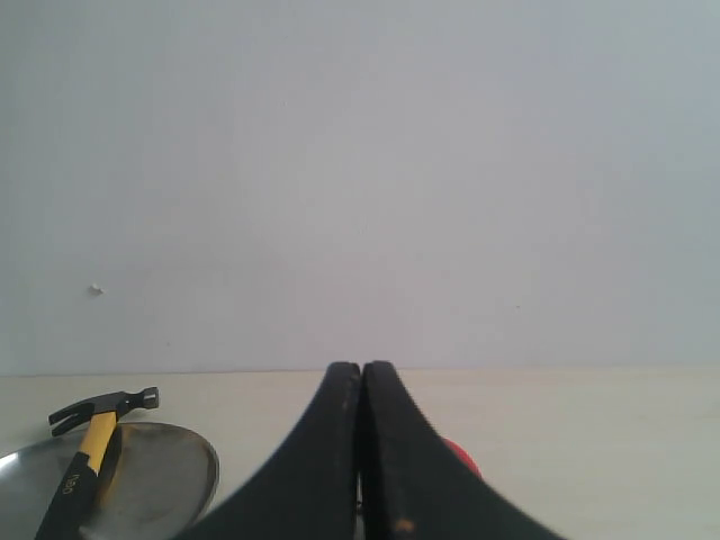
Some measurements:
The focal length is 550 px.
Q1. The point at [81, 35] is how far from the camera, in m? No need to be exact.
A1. Along the camera's viewing axis, the point at [81, 35] is 0.62 m out.

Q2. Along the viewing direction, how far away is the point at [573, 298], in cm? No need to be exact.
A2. In camera coordinates, the point at [573, 298] has a depth of 65 cm.

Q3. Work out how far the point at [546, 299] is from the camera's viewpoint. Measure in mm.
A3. In camera coordinates, the point at [546, 299] has a depth of 658 mm.

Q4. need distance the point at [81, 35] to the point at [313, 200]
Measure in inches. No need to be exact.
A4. Going straight from the point at [81, 35] to the point at [313, 200] covers 12 in.

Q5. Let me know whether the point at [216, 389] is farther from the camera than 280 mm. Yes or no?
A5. yes

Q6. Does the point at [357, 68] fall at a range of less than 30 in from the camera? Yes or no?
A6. yes

